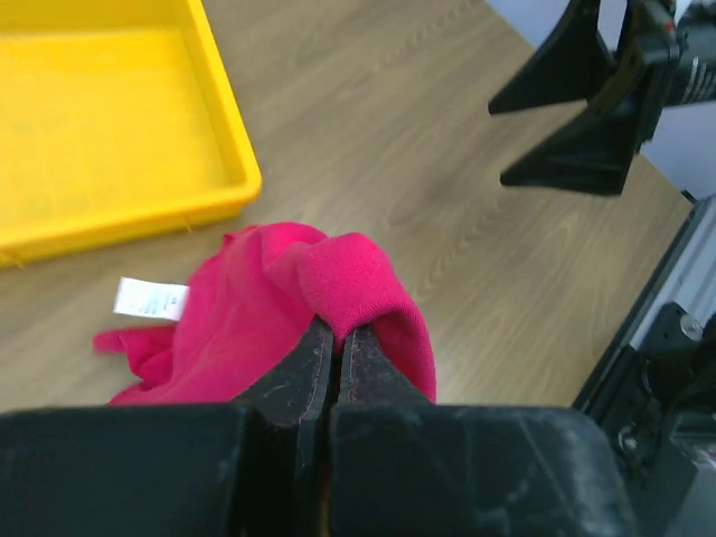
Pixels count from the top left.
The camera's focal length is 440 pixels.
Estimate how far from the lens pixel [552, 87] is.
35.6 centimetres
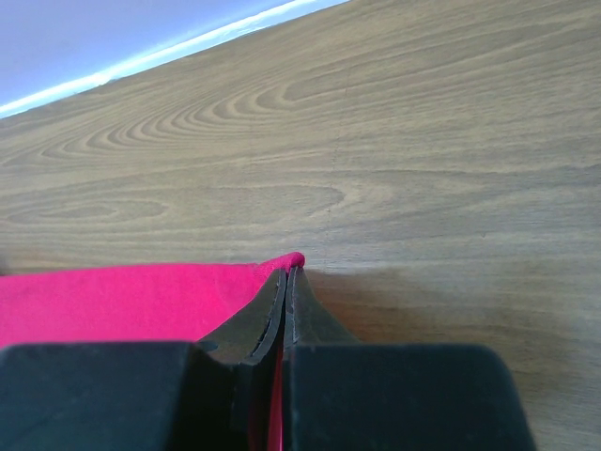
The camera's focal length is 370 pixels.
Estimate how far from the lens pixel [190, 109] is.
30.1 centimetres
